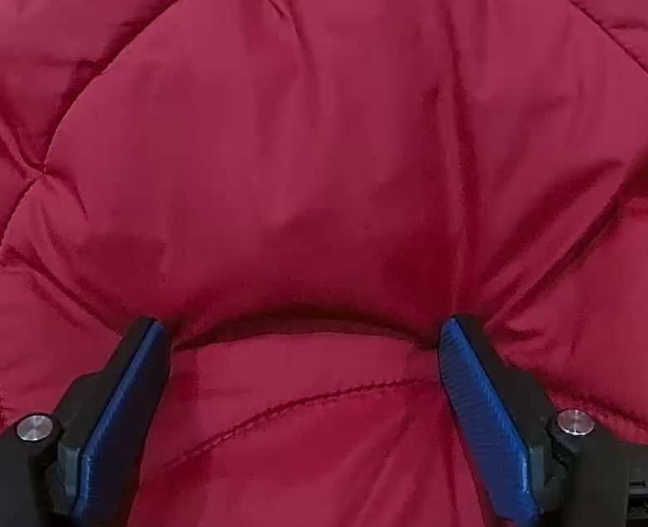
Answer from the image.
Question: Compute the depth of the surface at <612, 472> in camera coordinates. Use inches.
Answer: 2.6 inches.

Question: Compute the depth of the surface at <475, 382> in camera coordinates. Use inches.
Answer: 3.7 inches.

Question: Compute the depth of the surface at <63, 291> in camera coordinates. Use inches.
Answer: 4.9 inches.

Question: Compute the depth of the surface at <70, 52> in camera coordinates. Use inches.
Answer: 5.1 inches.

Question: Compute the depth of the surface at <84, 401> in camera coordinates. Use inches.
Answer: 3.2 inches.

Question: Compute the depth of the surface at <282, 239> in camera coordinates. Use inches.
Answer: 4.5 inches.

Question: How far off is the surface at <84, 401> from the surface at <234, 406> (inches)?
Answer: 1.6 inches.

